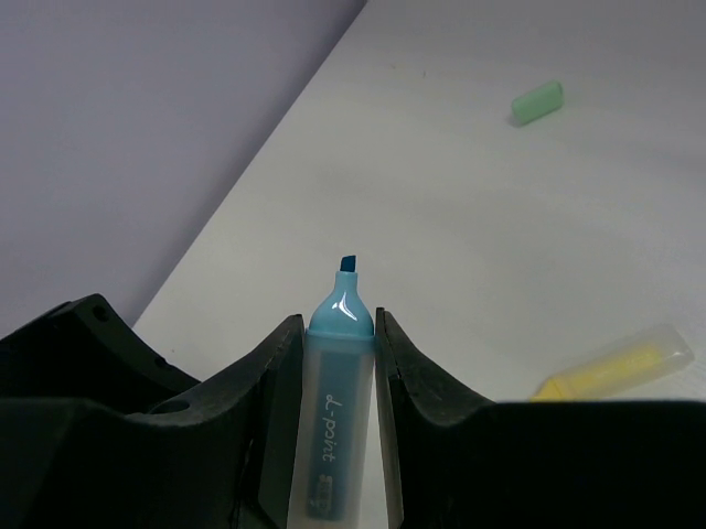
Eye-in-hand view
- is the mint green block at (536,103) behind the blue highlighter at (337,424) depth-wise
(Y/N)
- Y
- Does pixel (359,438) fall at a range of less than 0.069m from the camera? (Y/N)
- N
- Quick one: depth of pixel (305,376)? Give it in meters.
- 0.143m
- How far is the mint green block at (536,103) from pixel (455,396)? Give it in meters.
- 0.370m
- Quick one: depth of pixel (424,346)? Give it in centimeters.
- 35.3cm
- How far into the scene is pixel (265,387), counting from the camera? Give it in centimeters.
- 8.7cm
